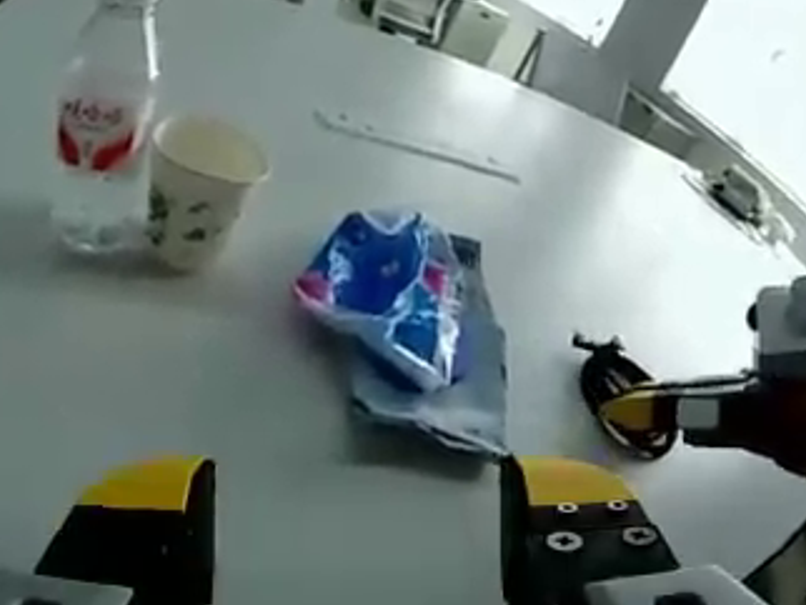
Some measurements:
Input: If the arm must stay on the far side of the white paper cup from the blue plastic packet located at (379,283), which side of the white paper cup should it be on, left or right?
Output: left
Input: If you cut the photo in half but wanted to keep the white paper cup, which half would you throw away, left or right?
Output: right
